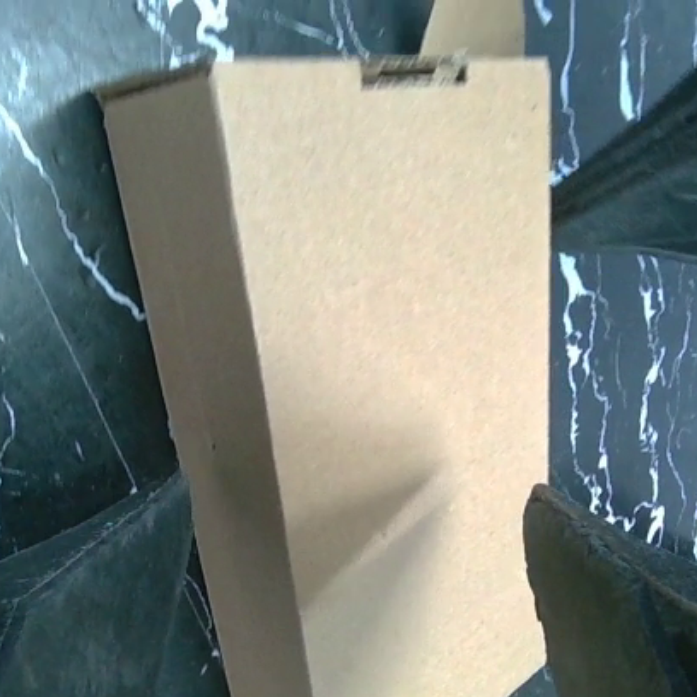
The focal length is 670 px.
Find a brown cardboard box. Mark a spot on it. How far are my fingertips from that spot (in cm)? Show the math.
Where the fingertips would meet: at (353, 499), depth ≈ 14.9 cm
Brown cardboard box: at (337, 221), depth ≈ 12.6 cm
Ahead = object depth − fingertip depth = 12.6 − 14.9 = -2.3 cm
Right of the fingertips ≈ -0.3 cm
Down from the fingertips ≈ -5.5 cm
Total distance = √(ahead² + right² + down²) = √((-2.3)² + (-0.3)² + (-5.5)²) = 6.0 cm
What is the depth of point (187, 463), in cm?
16.7
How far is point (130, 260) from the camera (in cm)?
15.5
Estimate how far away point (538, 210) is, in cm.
16.5
